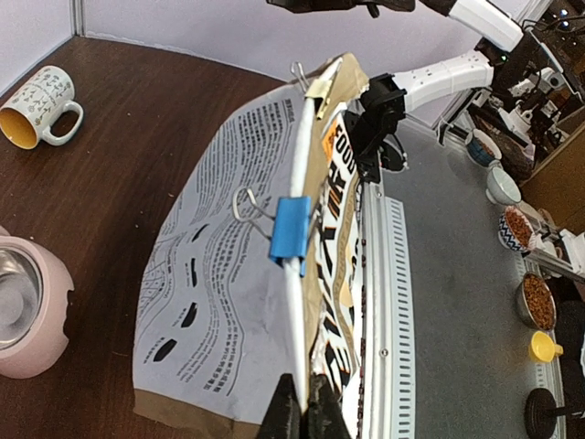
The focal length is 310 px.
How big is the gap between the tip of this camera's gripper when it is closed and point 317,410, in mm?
24

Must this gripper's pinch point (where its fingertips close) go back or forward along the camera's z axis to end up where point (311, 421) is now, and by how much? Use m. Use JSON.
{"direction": "back", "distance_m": 0.026}

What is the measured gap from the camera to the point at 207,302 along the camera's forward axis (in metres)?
0.162

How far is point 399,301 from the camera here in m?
0.432

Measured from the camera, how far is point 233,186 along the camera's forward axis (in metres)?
0.218

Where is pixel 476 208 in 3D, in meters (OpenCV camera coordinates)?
(0.409, -0.047, 0.635)

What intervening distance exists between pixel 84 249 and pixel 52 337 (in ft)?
0.401

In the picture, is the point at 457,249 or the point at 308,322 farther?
the point at 457,249

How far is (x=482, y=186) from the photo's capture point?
701 mm

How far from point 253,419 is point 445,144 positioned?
2.678 feet

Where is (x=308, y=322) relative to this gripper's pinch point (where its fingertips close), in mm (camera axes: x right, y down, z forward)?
(2, -24, 1)

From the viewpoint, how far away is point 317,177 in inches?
5.58

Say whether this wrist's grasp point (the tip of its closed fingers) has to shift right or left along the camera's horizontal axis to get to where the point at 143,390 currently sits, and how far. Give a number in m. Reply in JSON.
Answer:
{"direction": "left", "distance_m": 0.080}

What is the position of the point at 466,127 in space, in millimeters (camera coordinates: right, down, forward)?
(558, -340, 893)

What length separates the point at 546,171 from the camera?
2279 millimetres

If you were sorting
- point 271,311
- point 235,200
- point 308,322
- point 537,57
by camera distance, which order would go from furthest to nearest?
point 537,57
point 235,200
point 271,311
point 308,322

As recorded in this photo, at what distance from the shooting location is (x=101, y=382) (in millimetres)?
252

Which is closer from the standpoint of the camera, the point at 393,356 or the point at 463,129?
the point at 393,356

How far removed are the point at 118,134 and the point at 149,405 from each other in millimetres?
442

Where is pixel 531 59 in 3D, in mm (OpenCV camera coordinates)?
(413, -302, 385)

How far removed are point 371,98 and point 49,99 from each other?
520 millimetres

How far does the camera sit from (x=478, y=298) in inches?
19.28

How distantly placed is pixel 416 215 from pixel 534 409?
441 millimetres

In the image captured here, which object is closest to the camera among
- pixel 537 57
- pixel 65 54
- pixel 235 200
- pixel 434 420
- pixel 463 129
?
pixel 235 200

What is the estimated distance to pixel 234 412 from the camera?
0.109 meters

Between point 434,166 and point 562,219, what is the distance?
8.237 feet

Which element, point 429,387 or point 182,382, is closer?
point 182,382
